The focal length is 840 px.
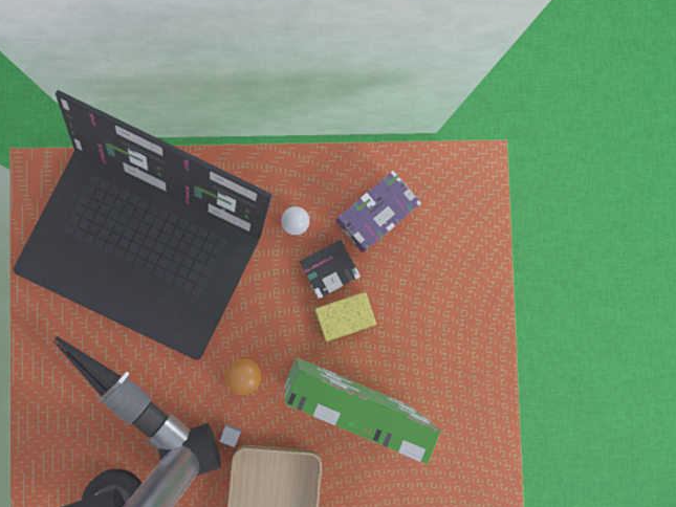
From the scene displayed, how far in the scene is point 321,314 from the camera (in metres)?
1.47

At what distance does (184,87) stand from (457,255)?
677mm

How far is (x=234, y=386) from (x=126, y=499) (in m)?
0.25

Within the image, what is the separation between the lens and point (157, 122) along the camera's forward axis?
205.2cm

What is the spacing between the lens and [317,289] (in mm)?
1465

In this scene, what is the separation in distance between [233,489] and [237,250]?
16.32 inches

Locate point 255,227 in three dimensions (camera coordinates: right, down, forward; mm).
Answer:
(-141, -44, 1431)

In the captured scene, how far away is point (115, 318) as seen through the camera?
4.778ft

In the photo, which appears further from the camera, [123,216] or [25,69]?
[25,69]

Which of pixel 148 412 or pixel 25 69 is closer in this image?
pixel 148 412

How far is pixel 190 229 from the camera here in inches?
58.02

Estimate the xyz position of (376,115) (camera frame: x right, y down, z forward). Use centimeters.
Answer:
(9.5, -33.7, 205.4)

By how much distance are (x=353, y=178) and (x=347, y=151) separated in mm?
51

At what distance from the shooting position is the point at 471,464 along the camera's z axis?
149.1 centimetres

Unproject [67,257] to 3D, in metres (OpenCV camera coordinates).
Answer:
(-0.469, 0.006, 1.458)

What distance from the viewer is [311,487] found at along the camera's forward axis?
1.47 meters

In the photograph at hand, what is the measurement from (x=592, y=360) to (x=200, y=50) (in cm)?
137.2

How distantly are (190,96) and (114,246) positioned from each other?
0.49 metres

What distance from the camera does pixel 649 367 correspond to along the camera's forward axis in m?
2.28

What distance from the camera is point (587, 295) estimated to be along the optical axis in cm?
227.8
